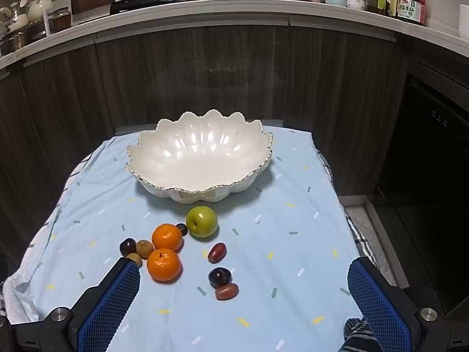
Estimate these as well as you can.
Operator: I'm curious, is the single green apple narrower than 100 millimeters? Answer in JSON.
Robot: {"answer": true}
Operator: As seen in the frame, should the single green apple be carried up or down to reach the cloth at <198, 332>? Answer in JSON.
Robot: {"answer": "down"}
